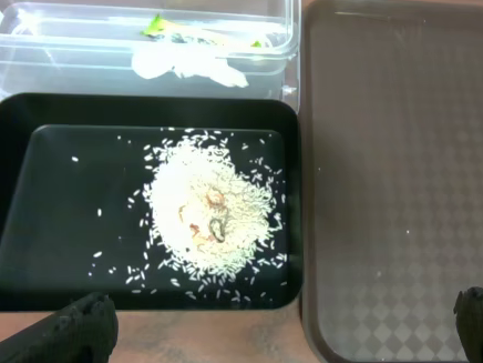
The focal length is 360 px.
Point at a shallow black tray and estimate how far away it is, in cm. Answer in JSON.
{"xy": [31, 232], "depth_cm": 31.5}
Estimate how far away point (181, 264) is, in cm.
31.4
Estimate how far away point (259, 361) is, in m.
0.294
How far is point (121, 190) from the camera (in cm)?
33.5
